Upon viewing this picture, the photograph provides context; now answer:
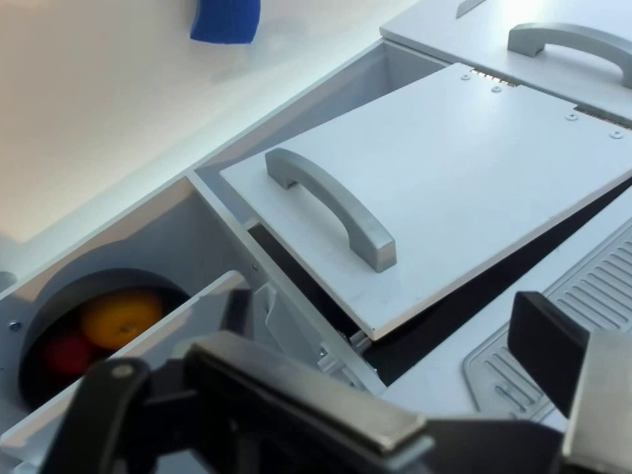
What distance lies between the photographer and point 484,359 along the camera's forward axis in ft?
0.86

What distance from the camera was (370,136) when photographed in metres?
0.37

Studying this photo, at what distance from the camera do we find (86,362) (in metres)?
0.44

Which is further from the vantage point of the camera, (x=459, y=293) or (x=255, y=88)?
(x=255, y=88)

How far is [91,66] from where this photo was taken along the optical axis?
42.2 centimetres

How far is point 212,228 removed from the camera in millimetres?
498

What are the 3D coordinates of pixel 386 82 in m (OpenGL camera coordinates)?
(0.077, 0.170, -0.538)

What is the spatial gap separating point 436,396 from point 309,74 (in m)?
0.42

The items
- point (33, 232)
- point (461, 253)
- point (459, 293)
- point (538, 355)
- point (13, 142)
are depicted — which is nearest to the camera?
point (538, 355)

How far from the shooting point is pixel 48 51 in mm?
397

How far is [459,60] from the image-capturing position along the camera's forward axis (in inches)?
17.28

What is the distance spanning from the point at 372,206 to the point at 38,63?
312 millimetres

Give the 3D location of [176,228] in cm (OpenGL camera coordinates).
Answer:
(-14.0, 0.9, -47.9)

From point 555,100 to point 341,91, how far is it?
0.711 feet

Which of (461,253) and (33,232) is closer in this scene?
(461,253)

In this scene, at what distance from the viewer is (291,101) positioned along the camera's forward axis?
0.49 m

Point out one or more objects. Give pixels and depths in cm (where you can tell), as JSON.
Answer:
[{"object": "bowl", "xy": [57, 301], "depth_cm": 41.7}, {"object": "shelf", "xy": [139, 351]}]

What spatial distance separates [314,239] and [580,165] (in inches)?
6.79
